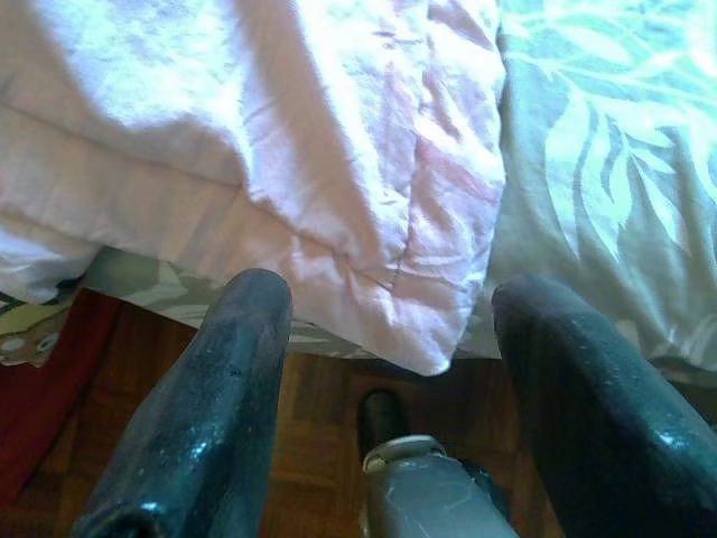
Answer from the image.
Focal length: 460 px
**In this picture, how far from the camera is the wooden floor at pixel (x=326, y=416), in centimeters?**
Roughly 65.8cm.

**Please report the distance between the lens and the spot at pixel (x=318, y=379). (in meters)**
Roughly 0.664m.

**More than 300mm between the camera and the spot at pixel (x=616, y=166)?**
No.

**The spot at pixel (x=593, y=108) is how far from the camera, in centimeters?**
Roughly 23.7cm.

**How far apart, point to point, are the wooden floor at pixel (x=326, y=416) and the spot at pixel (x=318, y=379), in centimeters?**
Roughly 5.5cm.

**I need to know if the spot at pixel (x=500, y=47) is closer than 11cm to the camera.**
No.

